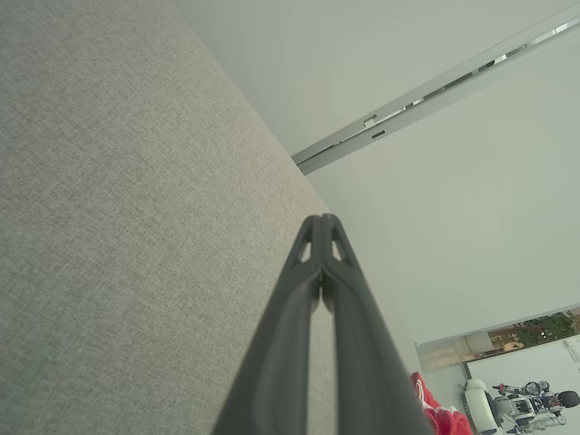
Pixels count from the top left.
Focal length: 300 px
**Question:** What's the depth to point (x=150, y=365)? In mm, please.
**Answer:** 177

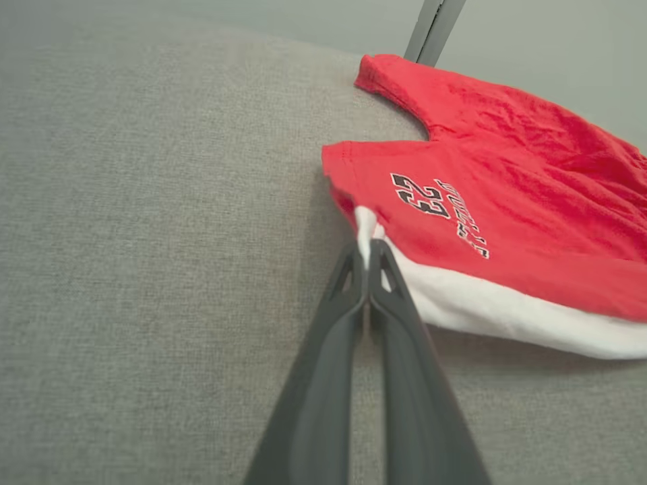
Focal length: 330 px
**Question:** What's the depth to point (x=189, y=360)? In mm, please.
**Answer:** 151

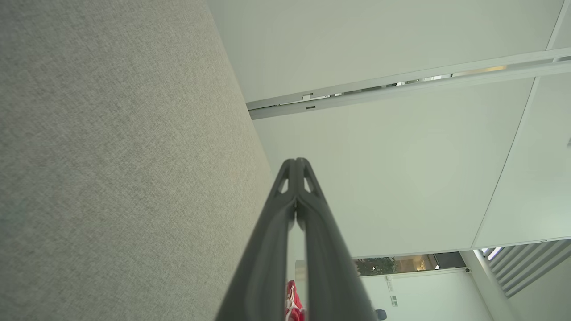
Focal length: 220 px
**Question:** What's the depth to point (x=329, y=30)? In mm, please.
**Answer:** 620

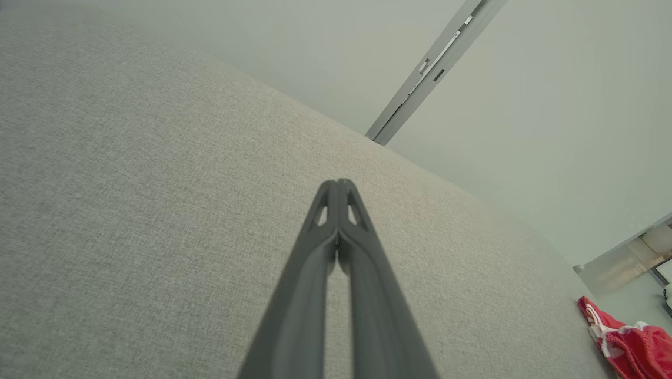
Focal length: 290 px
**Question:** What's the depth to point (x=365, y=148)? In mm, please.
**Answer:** 455

